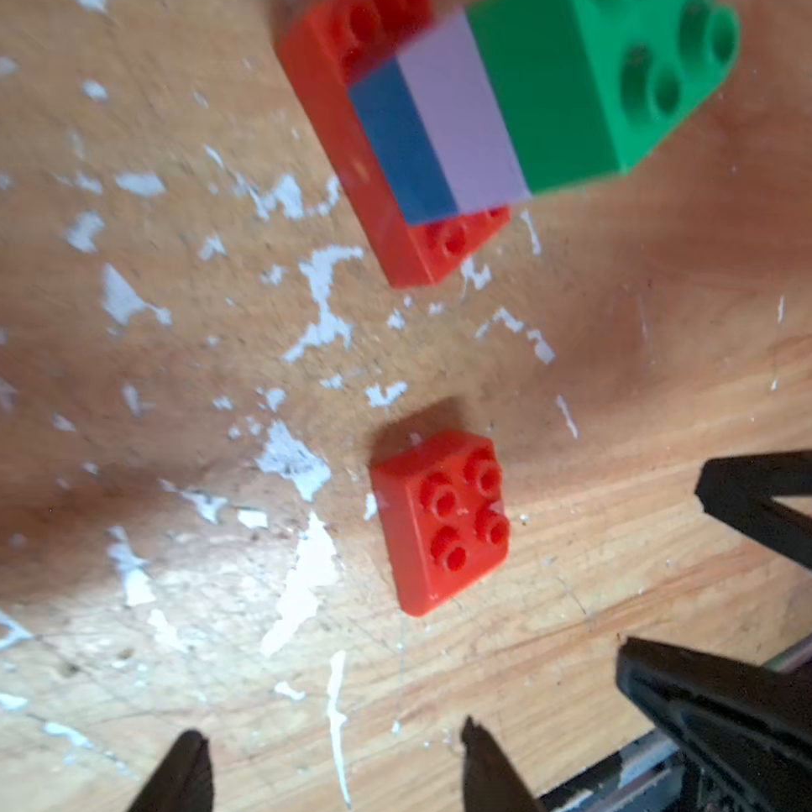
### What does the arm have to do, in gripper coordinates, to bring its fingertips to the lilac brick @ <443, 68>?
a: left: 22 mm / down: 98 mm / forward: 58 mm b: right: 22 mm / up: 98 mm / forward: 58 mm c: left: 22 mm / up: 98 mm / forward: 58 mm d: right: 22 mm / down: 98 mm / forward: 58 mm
b

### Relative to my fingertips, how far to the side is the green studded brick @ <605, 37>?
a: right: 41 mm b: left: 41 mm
a

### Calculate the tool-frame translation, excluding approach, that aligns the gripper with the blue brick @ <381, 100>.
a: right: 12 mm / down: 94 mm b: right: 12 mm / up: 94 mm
b

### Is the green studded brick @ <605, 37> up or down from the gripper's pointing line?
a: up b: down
a

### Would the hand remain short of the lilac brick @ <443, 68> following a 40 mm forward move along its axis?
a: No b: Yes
b

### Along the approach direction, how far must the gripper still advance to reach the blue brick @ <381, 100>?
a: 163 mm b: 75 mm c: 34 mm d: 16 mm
b

